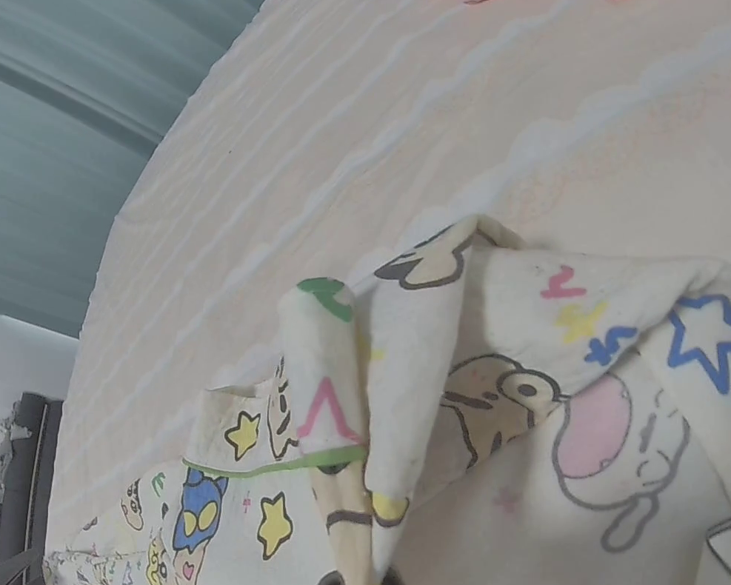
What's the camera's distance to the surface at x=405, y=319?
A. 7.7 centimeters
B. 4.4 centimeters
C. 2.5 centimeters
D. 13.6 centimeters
A.

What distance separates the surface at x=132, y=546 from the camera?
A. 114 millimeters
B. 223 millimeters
B.

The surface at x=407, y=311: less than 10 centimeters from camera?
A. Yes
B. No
A.

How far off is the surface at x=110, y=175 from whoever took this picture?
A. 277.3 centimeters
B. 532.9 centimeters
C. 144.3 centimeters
C.

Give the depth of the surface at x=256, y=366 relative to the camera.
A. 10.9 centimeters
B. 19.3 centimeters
B.

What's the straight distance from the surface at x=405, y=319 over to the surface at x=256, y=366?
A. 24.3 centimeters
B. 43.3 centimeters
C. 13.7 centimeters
C.

